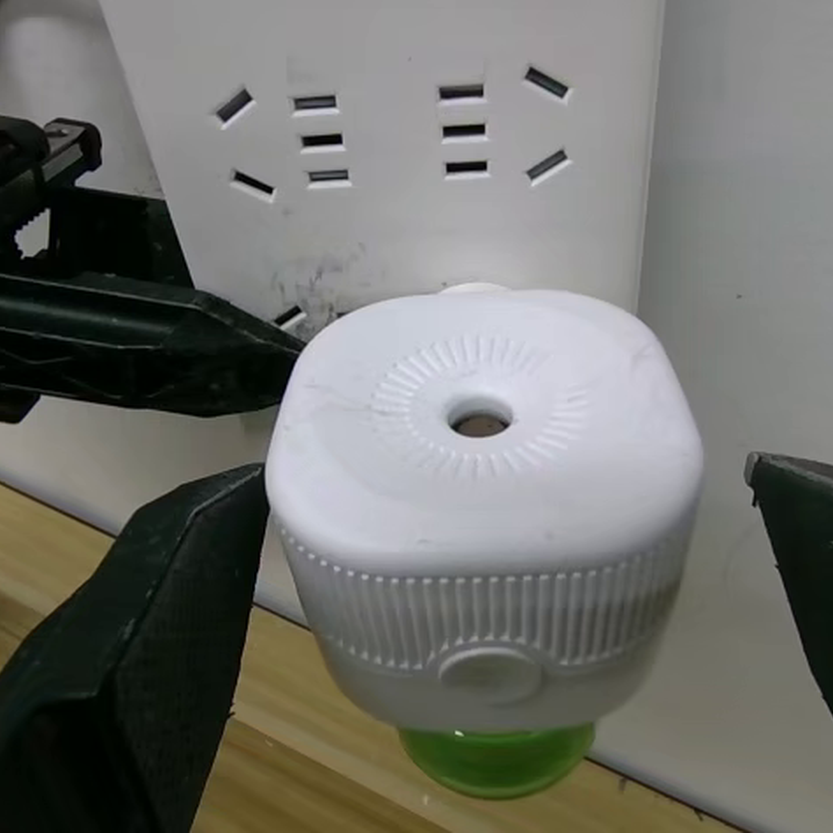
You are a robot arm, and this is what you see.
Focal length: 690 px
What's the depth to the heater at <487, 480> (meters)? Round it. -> 0.08 meters.
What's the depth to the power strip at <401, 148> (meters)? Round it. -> 0.11 meters.
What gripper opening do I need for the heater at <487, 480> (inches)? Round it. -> 2 inches.
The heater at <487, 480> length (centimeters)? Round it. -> 8 centimeters.
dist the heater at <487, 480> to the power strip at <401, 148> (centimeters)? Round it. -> 6 centimeters.
